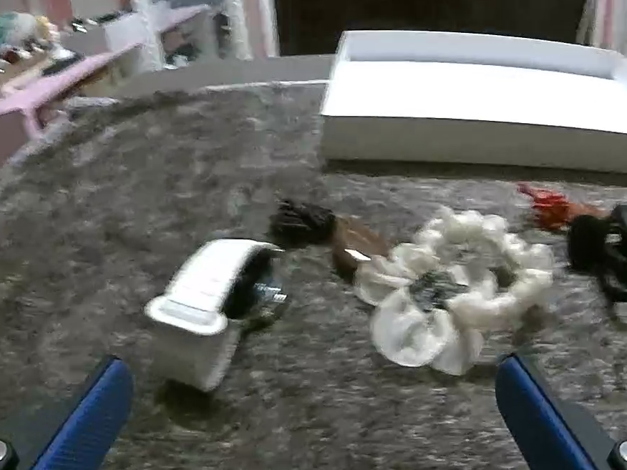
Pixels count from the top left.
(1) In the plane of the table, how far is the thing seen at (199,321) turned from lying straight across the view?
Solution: Approx. 65 deg
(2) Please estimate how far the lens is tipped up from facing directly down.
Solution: Approx. 51 deg
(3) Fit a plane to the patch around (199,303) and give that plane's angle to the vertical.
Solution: Approx. 79 deg
